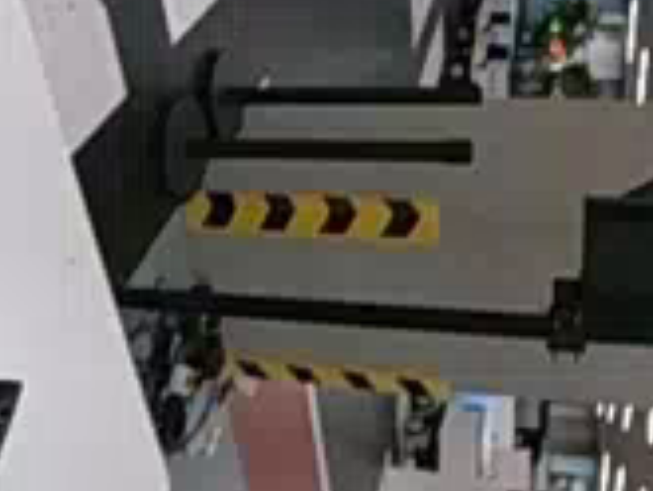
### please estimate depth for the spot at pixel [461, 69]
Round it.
9.1 m

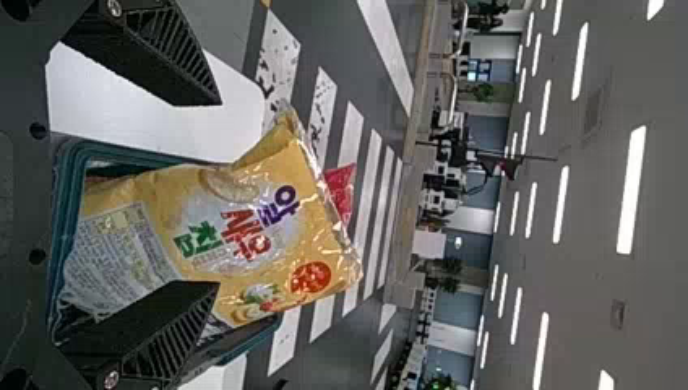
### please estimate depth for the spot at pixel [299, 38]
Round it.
2.2 m

